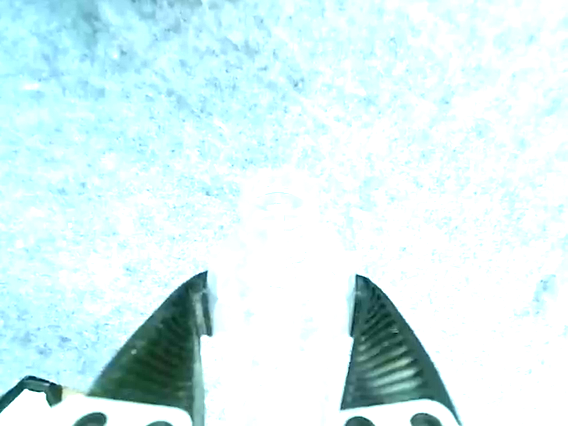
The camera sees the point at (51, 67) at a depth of 152 millimeters.
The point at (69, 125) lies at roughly 159 millimeters from the camera.
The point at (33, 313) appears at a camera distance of 180 millimeters.
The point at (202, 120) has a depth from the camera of 162 millimeters.
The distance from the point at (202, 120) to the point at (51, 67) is 59 millimeters.
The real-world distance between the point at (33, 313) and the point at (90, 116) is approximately 93 millimeters.
